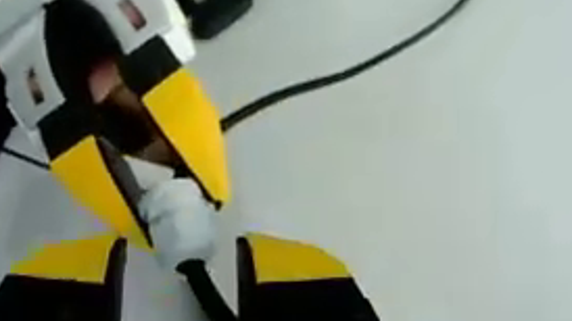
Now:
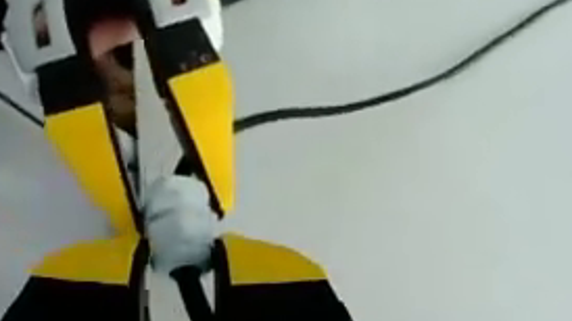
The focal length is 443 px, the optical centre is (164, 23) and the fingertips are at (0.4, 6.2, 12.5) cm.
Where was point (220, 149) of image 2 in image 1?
[203, 145]
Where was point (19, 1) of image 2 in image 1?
[14, 70]
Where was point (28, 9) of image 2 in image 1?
[23, 75]
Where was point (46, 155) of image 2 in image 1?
[66, 196]
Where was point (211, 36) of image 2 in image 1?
[174, 47]
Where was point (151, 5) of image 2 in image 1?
[117, 36]
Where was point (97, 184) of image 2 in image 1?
[107, 208]
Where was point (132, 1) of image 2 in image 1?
[103, 39]
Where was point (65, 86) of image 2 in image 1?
[65, 131]
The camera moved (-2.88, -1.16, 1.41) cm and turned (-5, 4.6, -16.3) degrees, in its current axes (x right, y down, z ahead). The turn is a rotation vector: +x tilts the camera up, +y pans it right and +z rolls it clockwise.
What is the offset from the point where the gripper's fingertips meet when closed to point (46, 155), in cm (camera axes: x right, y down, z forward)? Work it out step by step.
In image 1: (66, 196)
Lens distortion: too large to triangulate
Estimated depth ≈ 34.7 cm
Right of the camera ≈ -9.7 cm
Down from the camera ≈ 10.9 cm
From the fingertips = (right, down, depth) − fingertips = (-9.7, 10.9, 34.7) − (0.4, 6.2, 12.5) = (-10.1, 4.7, 22.2) cm
Between the fingers? no
